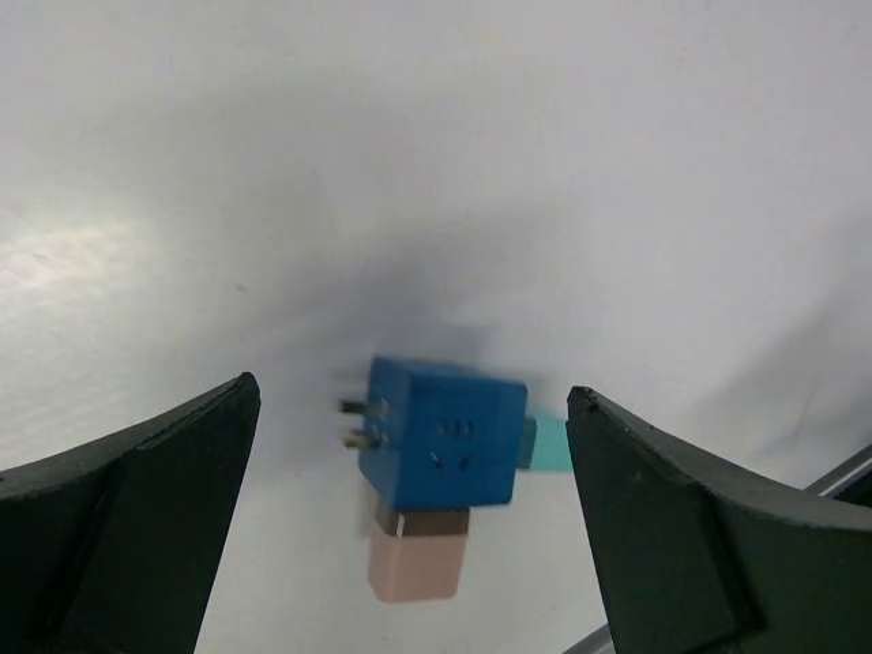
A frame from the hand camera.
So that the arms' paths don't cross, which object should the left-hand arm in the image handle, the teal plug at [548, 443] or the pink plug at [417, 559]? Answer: the pink plug
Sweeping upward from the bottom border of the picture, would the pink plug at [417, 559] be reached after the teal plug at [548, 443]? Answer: no
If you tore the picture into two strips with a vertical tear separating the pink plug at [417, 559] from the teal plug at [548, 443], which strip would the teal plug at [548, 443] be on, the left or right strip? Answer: right
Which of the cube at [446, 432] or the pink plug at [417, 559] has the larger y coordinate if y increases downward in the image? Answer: the pink plug
